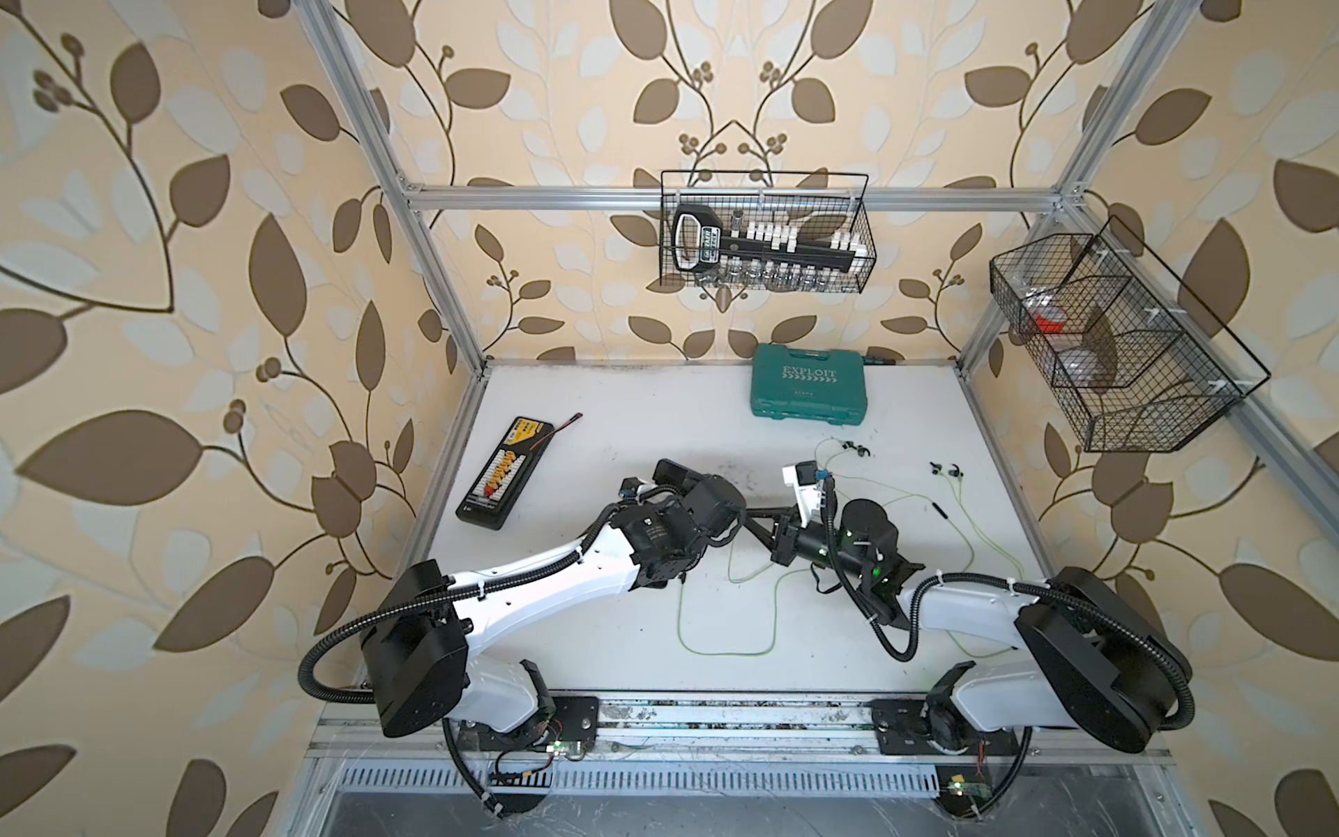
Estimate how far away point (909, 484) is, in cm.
102.5
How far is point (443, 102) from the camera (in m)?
0.84
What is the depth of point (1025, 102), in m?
0.83
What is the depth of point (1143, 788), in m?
0.71
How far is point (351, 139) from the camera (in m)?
0.84
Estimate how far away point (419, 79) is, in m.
0.81
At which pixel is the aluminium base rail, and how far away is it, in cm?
(901, 743), 73.7 cm
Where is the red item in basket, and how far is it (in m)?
(1051, 319), 0.822 m
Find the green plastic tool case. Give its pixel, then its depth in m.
(831, 387), 1.127 m
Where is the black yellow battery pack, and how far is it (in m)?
(492, 497), 0.959 m
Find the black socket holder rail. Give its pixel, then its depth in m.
(752, 251), 0.852 m
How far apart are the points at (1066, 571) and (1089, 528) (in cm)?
52.5
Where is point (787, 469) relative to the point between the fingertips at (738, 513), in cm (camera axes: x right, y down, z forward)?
6.6, -7.6, -5.7
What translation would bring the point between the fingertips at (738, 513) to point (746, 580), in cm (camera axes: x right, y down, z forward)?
2.2, 13.5, 9.2
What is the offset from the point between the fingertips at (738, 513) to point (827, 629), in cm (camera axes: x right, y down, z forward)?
14.9, 19.8, 3.8
